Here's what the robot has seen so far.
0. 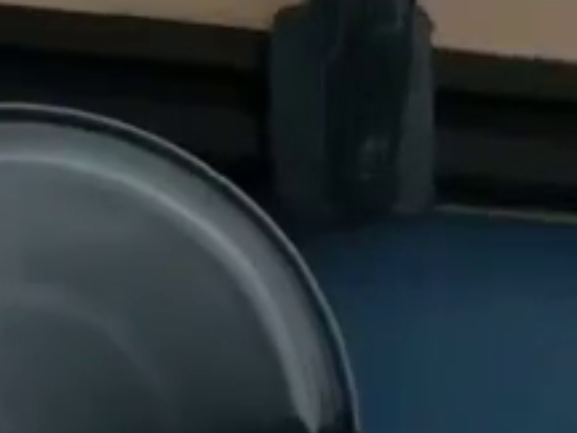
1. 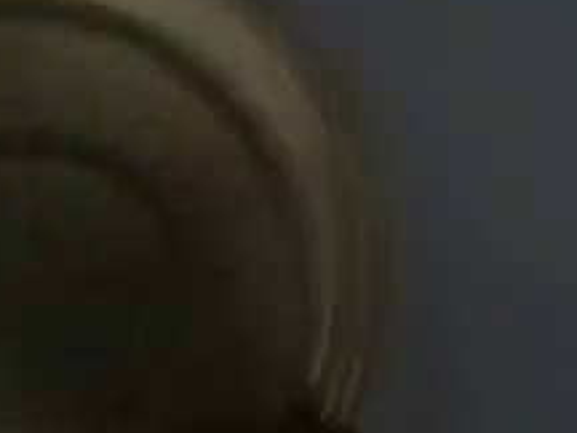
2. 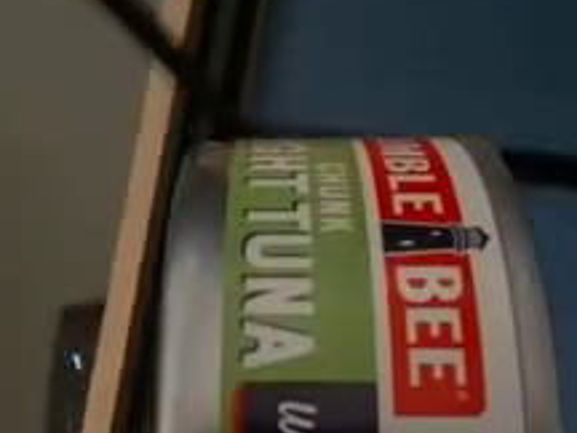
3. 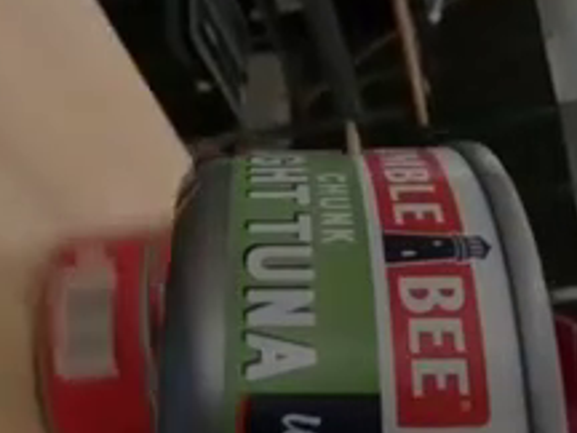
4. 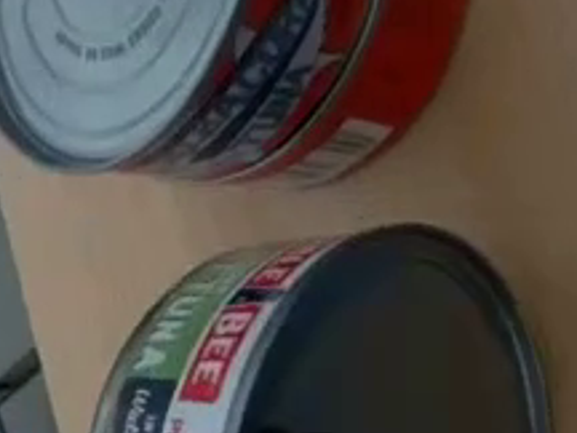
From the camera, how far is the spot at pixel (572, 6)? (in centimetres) 16.5 centimetres
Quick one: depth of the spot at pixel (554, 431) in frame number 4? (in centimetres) 16.1 centimetres
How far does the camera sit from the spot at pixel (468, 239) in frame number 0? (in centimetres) 16.2 centimetres
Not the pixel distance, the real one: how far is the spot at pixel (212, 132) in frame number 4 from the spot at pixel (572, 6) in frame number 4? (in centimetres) 7.0 centimetres
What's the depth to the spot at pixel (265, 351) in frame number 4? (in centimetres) 11.3 centimetres
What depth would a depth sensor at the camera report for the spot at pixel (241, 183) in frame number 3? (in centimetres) 8.8 centimetres
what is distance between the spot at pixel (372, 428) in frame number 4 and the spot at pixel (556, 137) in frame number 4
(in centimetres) 7.1 centimetres
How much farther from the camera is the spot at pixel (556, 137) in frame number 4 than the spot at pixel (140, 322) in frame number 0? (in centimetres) 5.3 centimetres
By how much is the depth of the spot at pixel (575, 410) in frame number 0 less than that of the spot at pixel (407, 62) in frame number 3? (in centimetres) 367.5 centimetres
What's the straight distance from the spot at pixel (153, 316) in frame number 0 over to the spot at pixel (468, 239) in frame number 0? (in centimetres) 7.1 centimetres
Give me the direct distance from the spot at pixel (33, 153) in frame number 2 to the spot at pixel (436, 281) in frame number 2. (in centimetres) 134.0 centimetres
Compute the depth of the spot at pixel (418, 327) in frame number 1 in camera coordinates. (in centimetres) 14.0 centimetres
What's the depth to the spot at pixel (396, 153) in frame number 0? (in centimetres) 12.5 centimetres
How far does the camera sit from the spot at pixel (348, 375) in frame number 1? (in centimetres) 14.0 centimetres
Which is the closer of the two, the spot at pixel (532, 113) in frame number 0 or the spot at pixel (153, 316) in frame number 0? the spot at pixel (153, 316) in frame number 0
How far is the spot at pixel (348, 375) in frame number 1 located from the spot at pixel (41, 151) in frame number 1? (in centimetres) 6.1 centimetres
